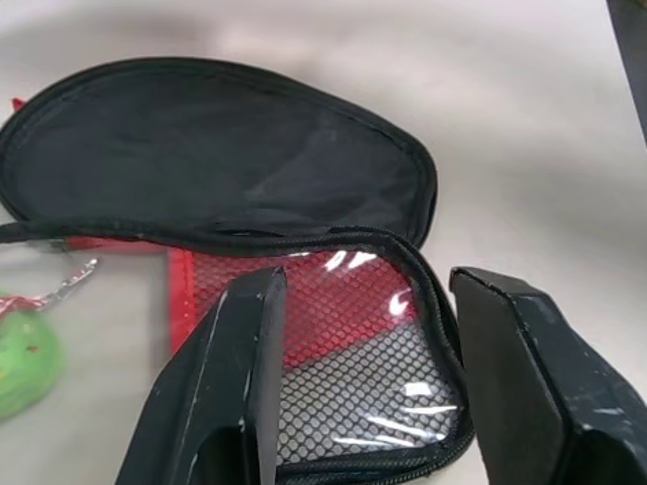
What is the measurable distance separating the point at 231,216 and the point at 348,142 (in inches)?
3.81

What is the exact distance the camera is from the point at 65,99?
1.229ft

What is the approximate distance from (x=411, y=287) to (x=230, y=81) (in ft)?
0.748

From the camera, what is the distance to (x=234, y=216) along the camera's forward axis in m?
0.291

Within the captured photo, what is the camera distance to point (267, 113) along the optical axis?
370mm

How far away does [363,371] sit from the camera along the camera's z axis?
0.228 meters

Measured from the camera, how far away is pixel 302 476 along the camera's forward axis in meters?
0.192

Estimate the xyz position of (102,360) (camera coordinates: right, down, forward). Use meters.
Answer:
(-0.093, 0.050, 0.230)

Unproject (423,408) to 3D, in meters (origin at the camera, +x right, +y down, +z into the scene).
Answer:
(0.040, 0.066, 0.218)

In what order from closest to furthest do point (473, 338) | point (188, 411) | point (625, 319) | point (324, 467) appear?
point (188, 411) → point (473, 338) → point (324, 467) → point (625, 319)

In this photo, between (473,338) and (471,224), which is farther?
(471,224)

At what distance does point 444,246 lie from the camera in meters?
0.287

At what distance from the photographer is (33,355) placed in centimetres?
22.6

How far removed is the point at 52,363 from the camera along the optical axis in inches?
8.92

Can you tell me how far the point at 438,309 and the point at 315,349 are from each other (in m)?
0.057

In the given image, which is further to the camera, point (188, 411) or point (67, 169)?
point (67, 169)

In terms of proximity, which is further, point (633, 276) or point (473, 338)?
point (633, 276)

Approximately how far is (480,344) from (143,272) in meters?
0.211

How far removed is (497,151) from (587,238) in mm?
87

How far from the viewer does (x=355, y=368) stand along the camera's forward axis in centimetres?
22.9

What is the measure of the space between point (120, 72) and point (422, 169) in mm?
236

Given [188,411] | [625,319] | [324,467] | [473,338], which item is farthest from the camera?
[625,319]

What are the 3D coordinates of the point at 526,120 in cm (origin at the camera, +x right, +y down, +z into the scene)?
(14.3, -8.7, 38.3)
